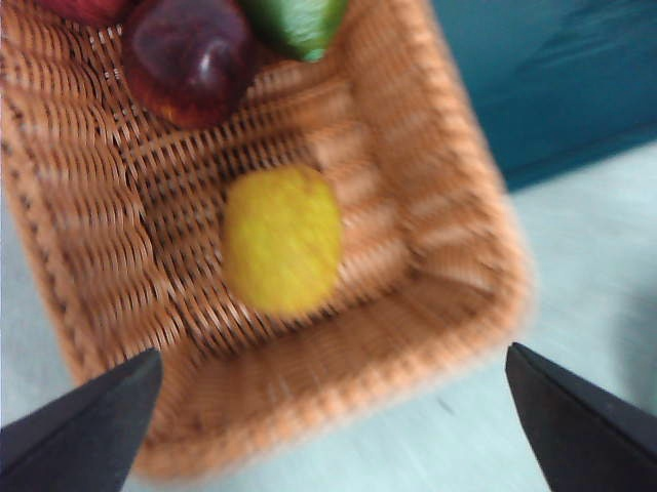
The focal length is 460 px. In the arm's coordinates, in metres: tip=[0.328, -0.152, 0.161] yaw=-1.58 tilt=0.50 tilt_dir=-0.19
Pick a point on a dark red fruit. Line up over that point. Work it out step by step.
Dark red fruit: pixel (190, 50)
Where the gripper would land: (318, 334)
Offset right in the picture ≈ -0.057 m
Offset up in the picture ≈ 0.124 m
Picture right, in the arm's axes = (cos(yaw), sin(yaw)) = (cos(-1.58), sin(-1.58)) = (-0.009, -1.000)
Picture up, in the arm's axes = (-sin(yaw), cos(yaw)) = (1.000, -0.009)
Move = offset right * picture right + offset up * picture up = -0.057 * (-0.009, -1.000) + 0.124 * (1.000, -0.009) = (0.125, 0.056) m
Goal = tip + move = (0.328, -0.152) + (0.125, 0.056) = (0.453, -0.096) m
Distance to move = sqrt(0.125^2 + 0.056^2) = 0.137 m
Lined up before moving (within 0.02 m)? 0.137 >= 0.02, so no
